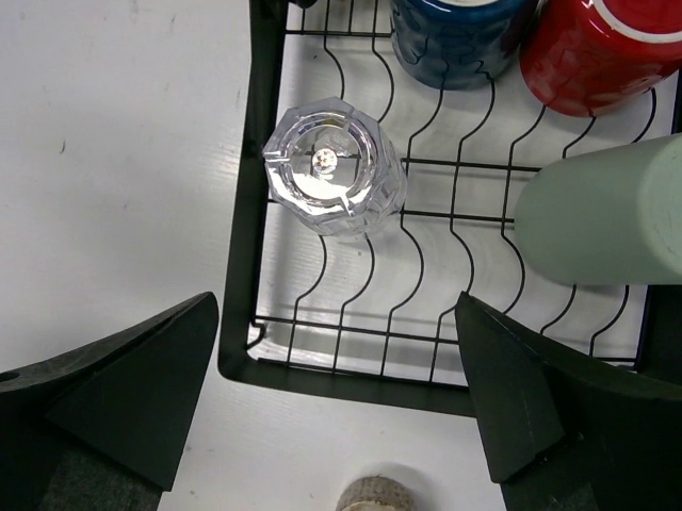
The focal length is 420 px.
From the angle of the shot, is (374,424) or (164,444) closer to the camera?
(164,444)

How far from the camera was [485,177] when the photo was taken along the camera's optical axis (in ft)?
1.009

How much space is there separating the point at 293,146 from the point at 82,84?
10.33 inches

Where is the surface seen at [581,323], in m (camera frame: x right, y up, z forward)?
(0.167, -0.051, 0.300)

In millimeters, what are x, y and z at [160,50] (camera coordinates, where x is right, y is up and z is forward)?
(-160, 171, 351)

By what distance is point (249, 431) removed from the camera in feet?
1.147

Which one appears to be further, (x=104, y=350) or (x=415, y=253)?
(x=415, y=253)

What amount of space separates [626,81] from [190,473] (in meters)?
0.426

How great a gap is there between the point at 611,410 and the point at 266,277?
0.973ft

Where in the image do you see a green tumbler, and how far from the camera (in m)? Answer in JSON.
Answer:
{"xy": [607, 213], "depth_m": 0.181}

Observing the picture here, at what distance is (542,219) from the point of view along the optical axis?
0.248 m

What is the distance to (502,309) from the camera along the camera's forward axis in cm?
30.8

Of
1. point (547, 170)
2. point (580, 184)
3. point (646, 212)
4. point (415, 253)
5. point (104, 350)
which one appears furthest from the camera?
point (415, 253)

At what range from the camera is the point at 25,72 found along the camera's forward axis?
37.0 centimetres

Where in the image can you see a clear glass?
(333, 164)

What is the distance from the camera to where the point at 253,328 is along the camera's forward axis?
1.128 feet

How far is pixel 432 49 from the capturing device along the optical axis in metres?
0.249

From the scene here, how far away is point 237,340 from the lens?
1.018 ft

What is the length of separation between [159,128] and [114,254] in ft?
0.381
